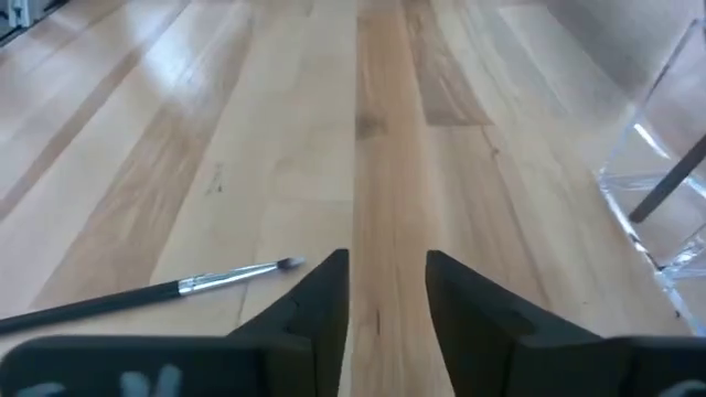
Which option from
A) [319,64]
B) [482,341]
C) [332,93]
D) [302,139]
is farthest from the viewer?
[319,64]

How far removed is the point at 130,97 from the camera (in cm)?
25.2

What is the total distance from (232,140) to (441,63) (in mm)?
162

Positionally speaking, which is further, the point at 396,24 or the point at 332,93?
the point at 396,24

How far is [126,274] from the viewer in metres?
0.15

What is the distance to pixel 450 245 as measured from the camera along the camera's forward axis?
15.9 centimetres

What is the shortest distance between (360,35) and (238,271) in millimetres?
232

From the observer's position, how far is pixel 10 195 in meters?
0.19

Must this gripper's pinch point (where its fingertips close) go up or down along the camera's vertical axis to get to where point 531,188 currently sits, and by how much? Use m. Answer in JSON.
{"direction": "up", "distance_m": 0.025}

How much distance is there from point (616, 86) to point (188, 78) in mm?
300

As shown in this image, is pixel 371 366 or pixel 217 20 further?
pixel 217 20

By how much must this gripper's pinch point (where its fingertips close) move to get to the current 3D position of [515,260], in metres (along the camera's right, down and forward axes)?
(0.058, 0.007, 0.043)

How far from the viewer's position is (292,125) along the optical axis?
22.3cm

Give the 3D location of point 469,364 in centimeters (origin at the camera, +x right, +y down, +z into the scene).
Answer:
(2.4, 3.5, 7.5)

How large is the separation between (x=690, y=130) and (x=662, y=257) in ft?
0.34

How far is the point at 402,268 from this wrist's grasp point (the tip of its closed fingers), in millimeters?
45

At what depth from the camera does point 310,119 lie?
8.87 inches

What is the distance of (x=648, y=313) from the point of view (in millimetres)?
134

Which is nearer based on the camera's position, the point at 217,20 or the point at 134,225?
the point at 134,225

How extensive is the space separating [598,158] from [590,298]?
0.09 metres

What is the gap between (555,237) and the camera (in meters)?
0.16

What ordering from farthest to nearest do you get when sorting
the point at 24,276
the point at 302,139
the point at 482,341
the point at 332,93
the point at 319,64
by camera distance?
the point at 319,64 > the point at 332,93 > the point at 302,139 > the point at 24,276 > the point at 482,341

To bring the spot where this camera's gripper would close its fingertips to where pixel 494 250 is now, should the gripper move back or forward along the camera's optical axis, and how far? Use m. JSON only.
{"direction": "forward", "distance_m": 0.047}

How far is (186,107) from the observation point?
0.24 metres

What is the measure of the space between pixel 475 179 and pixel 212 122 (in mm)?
163

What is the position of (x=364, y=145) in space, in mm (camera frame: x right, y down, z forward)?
(6, -32, 207)

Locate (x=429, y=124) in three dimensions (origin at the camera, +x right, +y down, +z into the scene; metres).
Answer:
(0.046, -0.046, 0.217)
